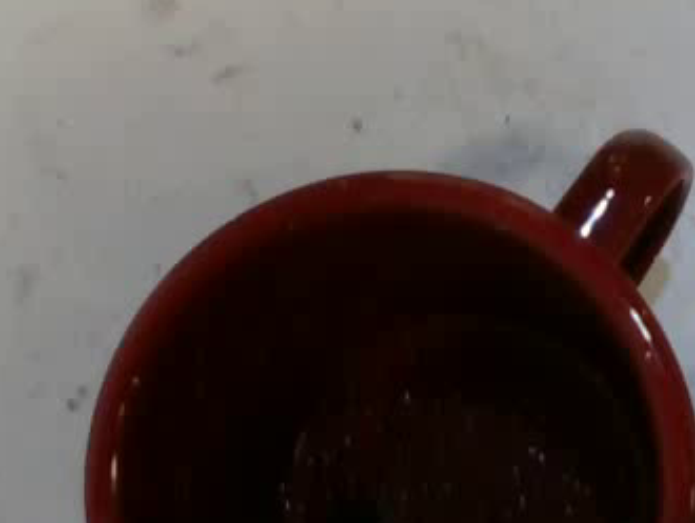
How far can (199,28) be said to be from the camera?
1.067 feet

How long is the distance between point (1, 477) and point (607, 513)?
14.6 cm

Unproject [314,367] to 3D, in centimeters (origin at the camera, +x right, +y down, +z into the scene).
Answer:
(-0.7, 2.3, 27.8)

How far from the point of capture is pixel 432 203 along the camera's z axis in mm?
214

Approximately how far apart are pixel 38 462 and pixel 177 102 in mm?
94

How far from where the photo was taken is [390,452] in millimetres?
286

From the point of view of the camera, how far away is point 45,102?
332 mm

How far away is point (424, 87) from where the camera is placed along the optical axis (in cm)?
30.6

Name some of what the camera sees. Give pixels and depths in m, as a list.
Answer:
- handle [634,197]: 0.234 m
- red mug [388,439]: 0.287 m

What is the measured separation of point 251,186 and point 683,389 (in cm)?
14.3

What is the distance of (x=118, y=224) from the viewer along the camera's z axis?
0.319 metres

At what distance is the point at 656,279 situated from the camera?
0.282 meters

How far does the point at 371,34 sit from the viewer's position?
0.312 m

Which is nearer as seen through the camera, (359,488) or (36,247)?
(359,488)

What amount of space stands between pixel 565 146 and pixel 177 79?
9.9 cm

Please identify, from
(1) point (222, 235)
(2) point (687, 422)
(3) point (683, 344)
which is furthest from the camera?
(3) point (683, 344)

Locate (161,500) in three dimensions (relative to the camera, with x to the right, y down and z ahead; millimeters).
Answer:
(-33, 43, 228)

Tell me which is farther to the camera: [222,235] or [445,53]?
[445,53]
